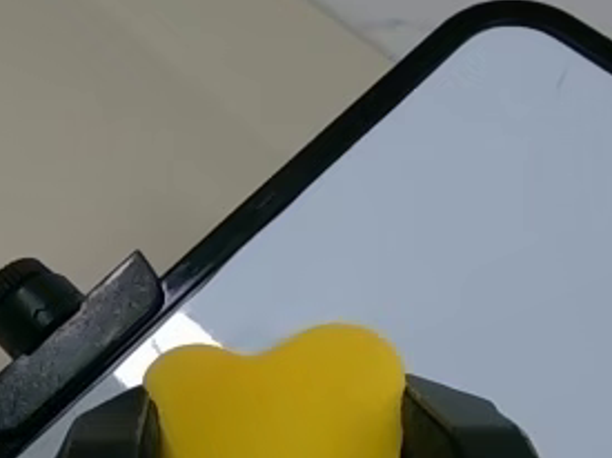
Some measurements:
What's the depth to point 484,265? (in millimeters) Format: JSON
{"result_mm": 136}

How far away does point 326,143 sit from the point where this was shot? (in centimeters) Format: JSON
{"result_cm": 14.3}

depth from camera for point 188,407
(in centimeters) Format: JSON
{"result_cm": 9.7}

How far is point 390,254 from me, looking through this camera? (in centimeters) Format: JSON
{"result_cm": 13.6}

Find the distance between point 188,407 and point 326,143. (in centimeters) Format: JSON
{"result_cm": 6.0}

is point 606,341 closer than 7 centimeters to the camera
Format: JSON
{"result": false}

